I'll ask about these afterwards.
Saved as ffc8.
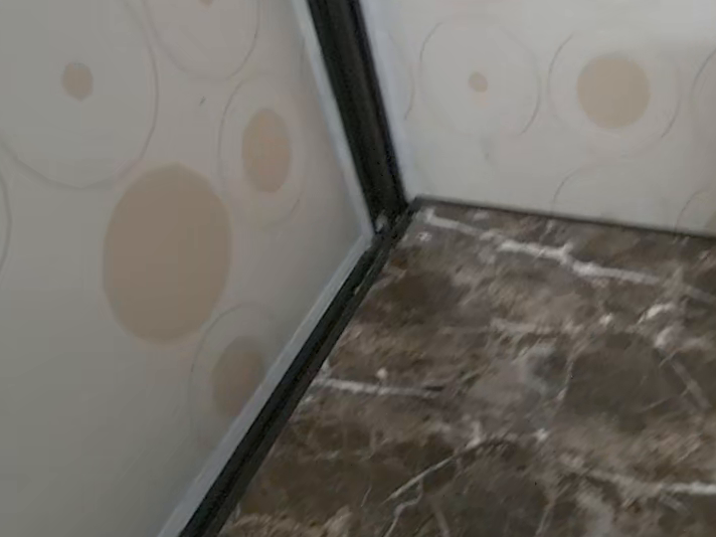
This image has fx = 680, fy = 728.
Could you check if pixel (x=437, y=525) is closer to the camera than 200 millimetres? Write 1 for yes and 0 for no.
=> 0
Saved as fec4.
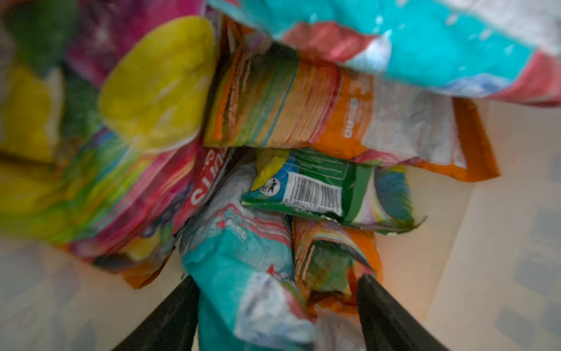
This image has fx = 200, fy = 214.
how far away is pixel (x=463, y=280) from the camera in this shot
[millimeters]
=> 113 millimetres
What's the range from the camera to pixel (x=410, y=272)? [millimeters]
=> 140 millimetres
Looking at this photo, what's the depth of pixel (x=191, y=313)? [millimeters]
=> 84 millimetres
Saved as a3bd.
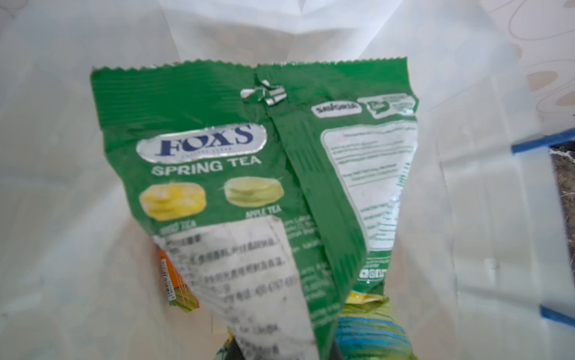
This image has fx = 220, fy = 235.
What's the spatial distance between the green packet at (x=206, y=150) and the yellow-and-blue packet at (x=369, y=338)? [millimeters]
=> 93 millimetres
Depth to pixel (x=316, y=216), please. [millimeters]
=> 70 millimetres
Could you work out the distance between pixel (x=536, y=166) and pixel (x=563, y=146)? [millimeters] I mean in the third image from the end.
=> 33 millimetres
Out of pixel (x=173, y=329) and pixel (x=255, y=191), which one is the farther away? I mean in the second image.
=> pixel (x=255, y=191)
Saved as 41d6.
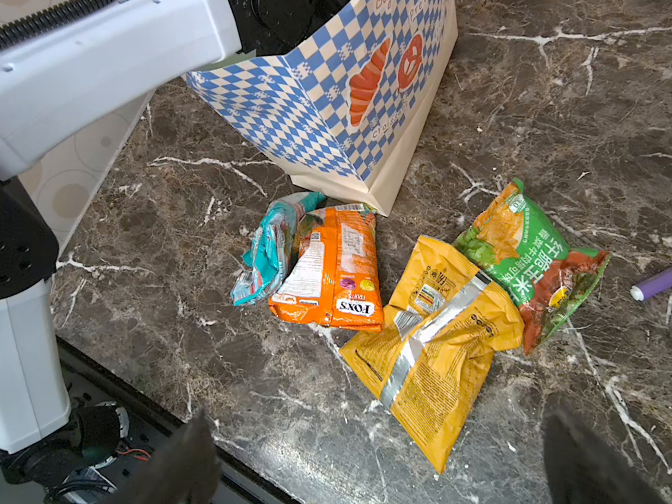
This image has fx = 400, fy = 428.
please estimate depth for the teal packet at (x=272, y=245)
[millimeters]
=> 428 millimetres
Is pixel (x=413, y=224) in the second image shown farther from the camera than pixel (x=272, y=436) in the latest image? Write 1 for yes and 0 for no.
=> 0
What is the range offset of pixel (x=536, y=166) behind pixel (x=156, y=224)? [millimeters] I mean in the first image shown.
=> 118 millimetres
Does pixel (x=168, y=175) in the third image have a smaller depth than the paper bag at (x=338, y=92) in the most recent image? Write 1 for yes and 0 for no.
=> 1
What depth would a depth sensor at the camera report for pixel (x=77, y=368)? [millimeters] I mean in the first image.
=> 420 millimetres
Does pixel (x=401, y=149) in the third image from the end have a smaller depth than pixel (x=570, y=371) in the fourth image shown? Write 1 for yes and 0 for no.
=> 1
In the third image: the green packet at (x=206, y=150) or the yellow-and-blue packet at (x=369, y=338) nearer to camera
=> the green packet
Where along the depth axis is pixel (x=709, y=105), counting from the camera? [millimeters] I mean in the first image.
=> 468 millimetres
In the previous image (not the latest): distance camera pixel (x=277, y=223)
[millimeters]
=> 66 millimetres
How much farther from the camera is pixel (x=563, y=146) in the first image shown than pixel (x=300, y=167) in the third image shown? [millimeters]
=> 476 millimetres
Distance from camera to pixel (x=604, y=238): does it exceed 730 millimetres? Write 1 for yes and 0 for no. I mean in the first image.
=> 0
